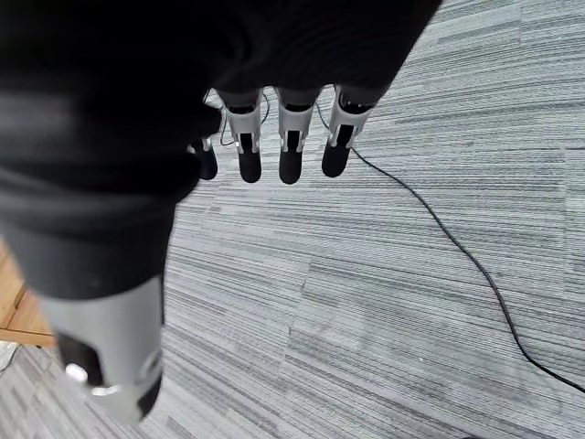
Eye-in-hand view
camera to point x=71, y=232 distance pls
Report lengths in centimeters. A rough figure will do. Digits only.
5

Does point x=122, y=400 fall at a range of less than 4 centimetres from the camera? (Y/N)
N

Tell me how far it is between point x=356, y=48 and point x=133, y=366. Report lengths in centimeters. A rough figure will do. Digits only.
10

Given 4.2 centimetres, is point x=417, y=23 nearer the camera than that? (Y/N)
N

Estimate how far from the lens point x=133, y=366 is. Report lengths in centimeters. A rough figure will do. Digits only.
8

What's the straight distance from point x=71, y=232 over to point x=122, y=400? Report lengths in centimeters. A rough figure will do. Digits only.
5

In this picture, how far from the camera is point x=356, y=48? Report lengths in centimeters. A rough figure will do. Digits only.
7

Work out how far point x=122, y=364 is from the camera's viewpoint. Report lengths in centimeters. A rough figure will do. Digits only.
7

